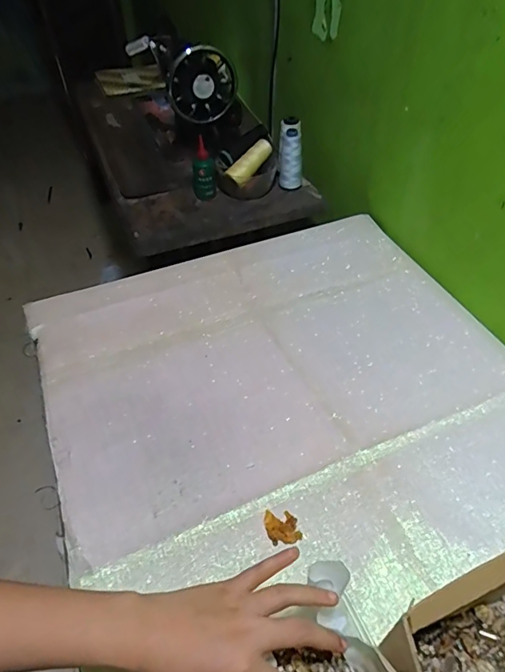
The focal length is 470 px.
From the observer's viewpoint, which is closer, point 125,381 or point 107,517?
point 107,517

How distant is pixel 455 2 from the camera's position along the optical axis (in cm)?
56.4

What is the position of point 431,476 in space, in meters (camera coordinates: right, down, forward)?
(0.200, 0.158, 0.528)

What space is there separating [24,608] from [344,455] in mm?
351

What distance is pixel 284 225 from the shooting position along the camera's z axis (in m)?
0.90

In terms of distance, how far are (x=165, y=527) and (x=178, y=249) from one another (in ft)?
1.67

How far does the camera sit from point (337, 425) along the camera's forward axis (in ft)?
1.89

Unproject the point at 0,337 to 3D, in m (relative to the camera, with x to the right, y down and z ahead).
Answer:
(-0.898, 0.004, 1.676)

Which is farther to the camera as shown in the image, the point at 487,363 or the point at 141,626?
the point at 487,363

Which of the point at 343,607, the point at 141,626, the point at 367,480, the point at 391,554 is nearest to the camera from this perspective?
the point at 141,626

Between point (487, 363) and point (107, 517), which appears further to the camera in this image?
point (487, 363)

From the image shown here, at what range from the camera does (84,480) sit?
533 millimetres

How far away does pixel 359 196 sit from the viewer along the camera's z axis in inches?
33.78

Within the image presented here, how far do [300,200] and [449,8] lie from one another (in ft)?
1.30

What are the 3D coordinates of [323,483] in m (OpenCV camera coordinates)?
(0.079, 0.165, 0.525)

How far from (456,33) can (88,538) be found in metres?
0.71

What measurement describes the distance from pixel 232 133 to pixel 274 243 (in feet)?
1.10

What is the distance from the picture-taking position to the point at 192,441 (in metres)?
0.57

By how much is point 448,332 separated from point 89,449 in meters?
0.50

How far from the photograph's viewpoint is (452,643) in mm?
412

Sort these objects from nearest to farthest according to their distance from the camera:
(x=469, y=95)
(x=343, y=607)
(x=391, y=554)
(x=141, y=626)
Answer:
(x=141, y=626) < (x=343, y=607) < (x=391, y=554) < (x=469, y=95)

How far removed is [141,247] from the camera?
0.84m

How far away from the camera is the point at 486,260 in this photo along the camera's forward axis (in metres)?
0.64
